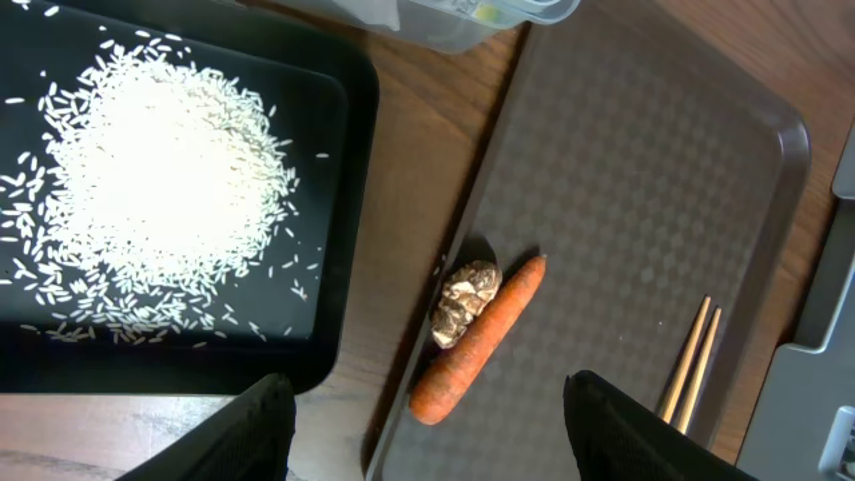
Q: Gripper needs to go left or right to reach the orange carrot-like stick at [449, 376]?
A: The answer is right.
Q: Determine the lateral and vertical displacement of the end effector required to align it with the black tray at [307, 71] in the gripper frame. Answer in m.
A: It's 0.070 m left and 0.051 m up in the gripper's frame.
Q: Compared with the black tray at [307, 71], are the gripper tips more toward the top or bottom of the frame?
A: The gripper tips are nearer the bottom of the frame than the black tray at [307, 71].
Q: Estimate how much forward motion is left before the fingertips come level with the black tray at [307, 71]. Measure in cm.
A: 19.3 cm in the pointing direction.
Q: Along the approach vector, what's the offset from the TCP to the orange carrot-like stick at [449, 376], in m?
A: Roughly 0.134 m ahead of the tips.
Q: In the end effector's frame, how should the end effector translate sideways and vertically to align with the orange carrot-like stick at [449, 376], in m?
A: Move 0.012 m right and 0.121 m down.
